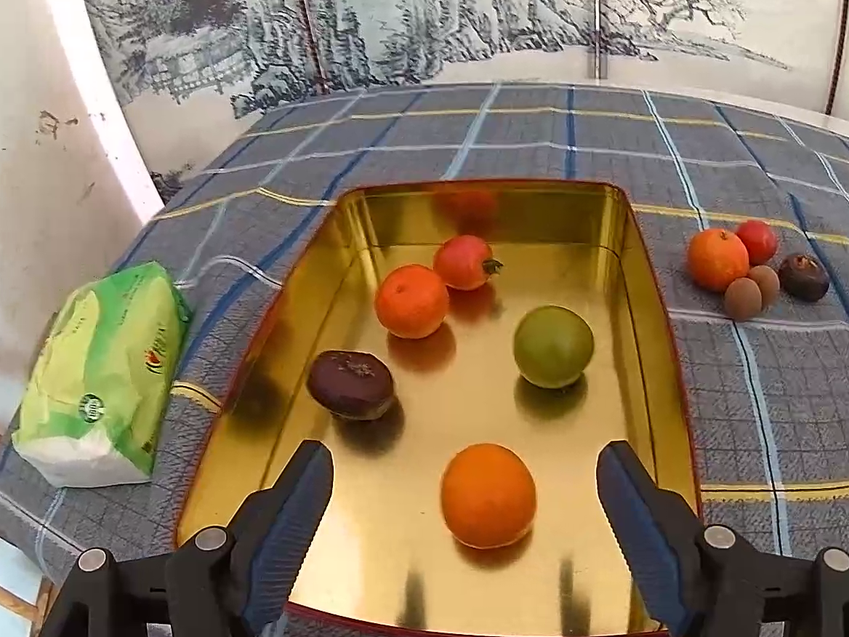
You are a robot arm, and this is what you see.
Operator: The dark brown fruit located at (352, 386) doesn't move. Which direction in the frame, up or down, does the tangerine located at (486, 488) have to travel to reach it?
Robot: Up.
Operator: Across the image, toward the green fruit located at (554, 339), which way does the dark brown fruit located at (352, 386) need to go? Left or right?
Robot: Right.
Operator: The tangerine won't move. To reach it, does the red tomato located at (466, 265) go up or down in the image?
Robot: Down.
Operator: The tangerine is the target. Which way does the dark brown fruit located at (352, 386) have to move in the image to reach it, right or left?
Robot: Right.
